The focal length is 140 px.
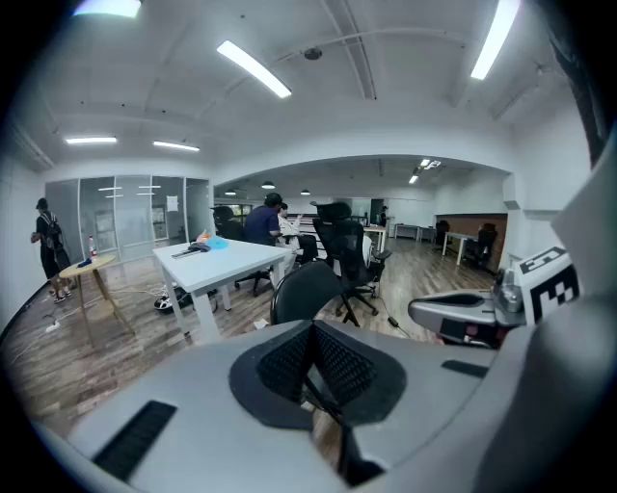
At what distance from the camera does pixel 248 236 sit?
1.736 metres

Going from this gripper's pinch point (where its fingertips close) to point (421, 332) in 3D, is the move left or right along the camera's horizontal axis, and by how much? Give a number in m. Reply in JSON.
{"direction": "right", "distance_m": 1.059}

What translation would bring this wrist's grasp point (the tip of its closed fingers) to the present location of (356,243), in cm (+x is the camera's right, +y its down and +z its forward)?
(35.4, -9.0, 100.5)

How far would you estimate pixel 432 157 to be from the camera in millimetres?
1957

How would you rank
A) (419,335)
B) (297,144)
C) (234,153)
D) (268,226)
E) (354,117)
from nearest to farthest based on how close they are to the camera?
1. (419,335)
2. (268,226)
3. (354,117)
4. (297,144)
5. (234,153)

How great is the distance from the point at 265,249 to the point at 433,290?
8.058 ft

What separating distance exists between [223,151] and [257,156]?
5.937 ft

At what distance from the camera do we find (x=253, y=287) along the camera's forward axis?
1.998m

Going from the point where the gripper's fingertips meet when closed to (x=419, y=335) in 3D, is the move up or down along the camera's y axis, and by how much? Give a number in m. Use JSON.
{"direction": "down", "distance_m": 0.768}

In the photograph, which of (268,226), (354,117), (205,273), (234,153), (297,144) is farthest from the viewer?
(234,153)

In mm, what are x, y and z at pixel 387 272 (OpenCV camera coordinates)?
(1472, 466, 2583)

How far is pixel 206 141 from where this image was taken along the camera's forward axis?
357.0 cm

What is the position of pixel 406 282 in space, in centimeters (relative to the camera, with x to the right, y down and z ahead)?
(160.1, 58.2, 213.7)

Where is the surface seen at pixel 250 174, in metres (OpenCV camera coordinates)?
(-1.842, -2.254, 4.023)

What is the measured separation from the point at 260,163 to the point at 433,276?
499.1cm

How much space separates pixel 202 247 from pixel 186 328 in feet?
2.915

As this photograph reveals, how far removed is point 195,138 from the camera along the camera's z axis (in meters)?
3.231

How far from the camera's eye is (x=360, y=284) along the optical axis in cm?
127.6

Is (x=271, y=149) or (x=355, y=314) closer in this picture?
(x=355, y=314)

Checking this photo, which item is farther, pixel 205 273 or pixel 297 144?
pixel 297 144

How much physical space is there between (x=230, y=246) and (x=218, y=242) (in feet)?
0.355

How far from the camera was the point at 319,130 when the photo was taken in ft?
8.886

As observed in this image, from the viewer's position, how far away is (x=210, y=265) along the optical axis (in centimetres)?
60.6

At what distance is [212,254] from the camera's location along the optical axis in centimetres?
77.6

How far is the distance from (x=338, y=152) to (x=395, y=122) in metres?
1.286

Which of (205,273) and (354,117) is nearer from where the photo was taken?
(205,273)

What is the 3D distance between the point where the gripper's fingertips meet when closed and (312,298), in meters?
0.423
